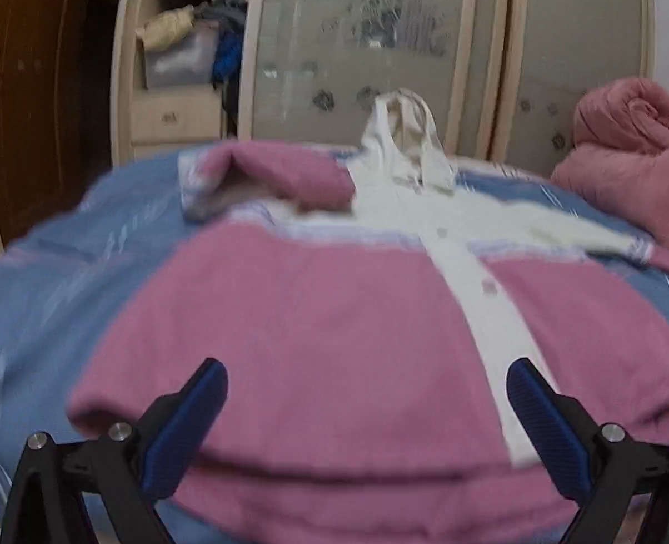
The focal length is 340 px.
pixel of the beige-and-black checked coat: beige-and-black checked coat not found
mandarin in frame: no
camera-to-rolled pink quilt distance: 613 millimetres
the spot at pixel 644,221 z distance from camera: 595 millimetres
